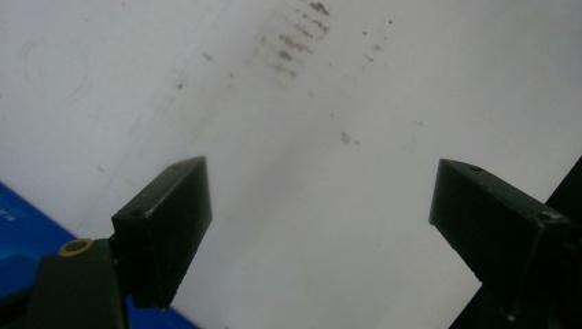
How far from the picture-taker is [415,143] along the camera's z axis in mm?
234

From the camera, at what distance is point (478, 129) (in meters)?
0.233

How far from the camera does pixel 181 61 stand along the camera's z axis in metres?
0.233

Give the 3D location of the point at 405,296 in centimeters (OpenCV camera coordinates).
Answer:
(9.4, 10.8, 24.0)

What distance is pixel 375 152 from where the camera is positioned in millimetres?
235

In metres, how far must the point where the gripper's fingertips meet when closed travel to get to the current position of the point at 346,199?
0.131

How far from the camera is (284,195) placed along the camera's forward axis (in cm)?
23.7

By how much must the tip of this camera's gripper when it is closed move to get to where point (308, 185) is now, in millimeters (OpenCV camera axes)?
(4, 11, 124)

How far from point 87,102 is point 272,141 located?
15.2cm

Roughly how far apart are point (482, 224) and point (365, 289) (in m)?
0.182

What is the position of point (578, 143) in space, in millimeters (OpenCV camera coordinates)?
(227, -16, 232)

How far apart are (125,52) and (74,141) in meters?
0.083

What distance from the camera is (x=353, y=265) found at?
23.9 centimetres

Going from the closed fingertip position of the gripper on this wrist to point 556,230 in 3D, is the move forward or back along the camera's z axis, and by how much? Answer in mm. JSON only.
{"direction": "back", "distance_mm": 50}

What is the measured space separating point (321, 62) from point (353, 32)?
0.034 m

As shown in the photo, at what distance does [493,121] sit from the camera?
9.16 inches

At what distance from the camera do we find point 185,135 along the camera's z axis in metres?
0.236

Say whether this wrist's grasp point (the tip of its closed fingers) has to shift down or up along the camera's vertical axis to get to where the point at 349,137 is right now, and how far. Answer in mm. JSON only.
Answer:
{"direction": "up", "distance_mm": 27}

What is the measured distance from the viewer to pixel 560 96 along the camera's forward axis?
231mm

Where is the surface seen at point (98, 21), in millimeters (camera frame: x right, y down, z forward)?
(-151, -113, 233)

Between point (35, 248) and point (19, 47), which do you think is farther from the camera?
point (19, 47)

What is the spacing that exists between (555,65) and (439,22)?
96 millimetres

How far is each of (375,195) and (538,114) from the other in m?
0.143
